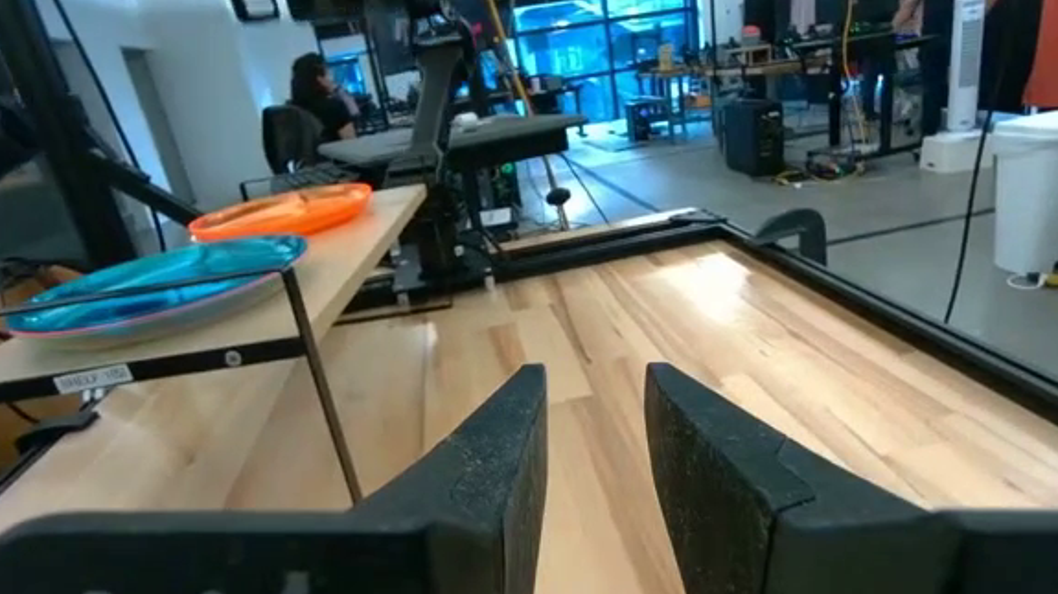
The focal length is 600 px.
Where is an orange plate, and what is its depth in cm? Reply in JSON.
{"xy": [286, 212], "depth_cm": 52.9}
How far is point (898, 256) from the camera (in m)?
2.791
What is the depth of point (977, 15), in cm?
359.8
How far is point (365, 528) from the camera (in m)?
0.035
